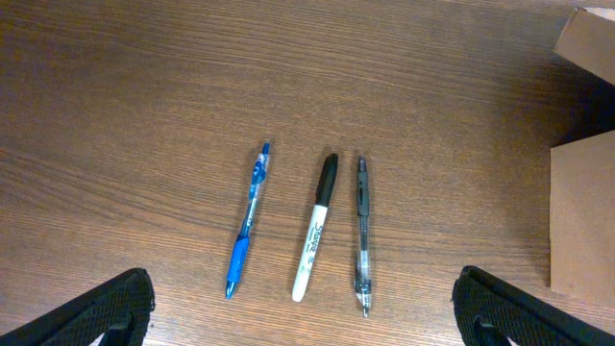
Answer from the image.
gripper axis vs the blue pen near (259, 173): inside 4 cm? Reply YES or NO.
Answer: NO
Identify whether the white marker near (330, 168) is left or right of the gripper in the image.
Answer: right
Report the distance the white marker near (330, 168) lies ahead of the fingertips along the gripper's heading. A rough figure will do.
Answer: around 19 cm
